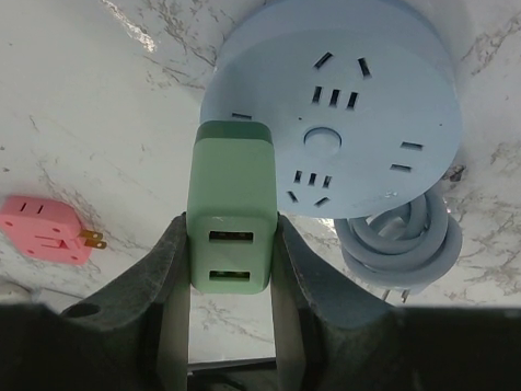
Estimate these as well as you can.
I'm curious how wide the green plug is.
(A) 0.056 m
(B) 0.026 m
B
How long is the green plug in reality?
(A) 0.112 m
(B) 0.057 m
B
